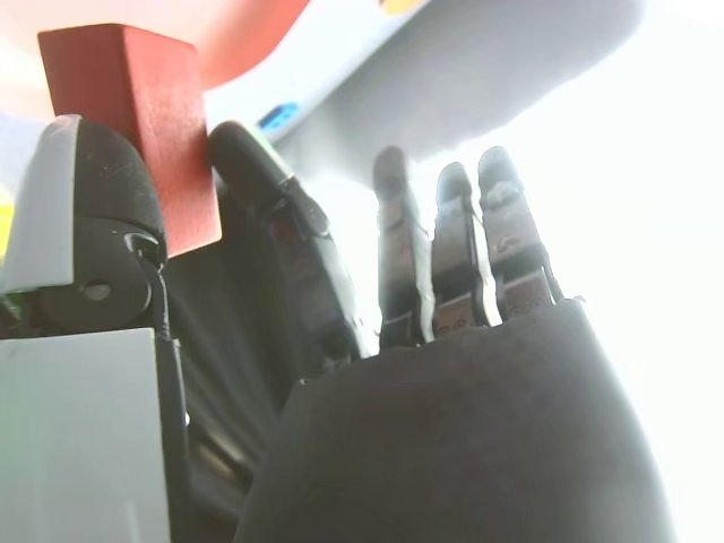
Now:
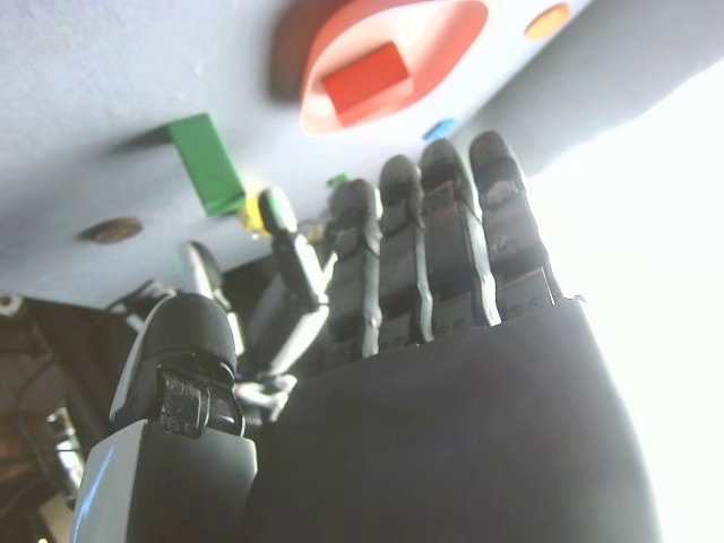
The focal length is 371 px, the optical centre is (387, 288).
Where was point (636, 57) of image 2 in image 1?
[503, 56]
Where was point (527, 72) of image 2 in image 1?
[384, 57]
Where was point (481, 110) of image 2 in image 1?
[330, 96]
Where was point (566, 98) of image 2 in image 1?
[427, 95]
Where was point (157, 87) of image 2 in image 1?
out of view
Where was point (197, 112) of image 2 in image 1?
out of view
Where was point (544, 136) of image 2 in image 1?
[404, 136]
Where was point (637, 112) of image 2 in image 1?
[502, 121]
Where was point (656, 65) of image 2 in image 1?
[524, 69]
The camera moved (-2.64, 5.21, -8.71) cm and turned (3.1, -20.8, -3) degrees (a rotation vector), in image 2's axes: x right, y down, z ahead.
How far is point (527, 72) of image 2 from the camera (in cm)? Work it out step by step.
Same point in image 1: (384, 57)
Lens distortion: small
Corrected for the turn = (384, 57) rotated by (-3.1, 20.8, 3) degrees = (535, 73)
Shift in x = 535 − 527 = 8 px, too small to triangulate
Depth by eye ≈ 43.4 cm
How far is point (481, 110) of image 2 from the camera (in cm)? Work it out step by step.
Same point in image 1: (330, 96)
Lens distortion: small
Corrected for the turn = (330, 96) rotated by (-3.1, 20.8, 3) degrees = (476, 119)
Shift in y = 119 − 110 = 9 px, too small to triangulate
Depth by eye ≈ 50.6 cm
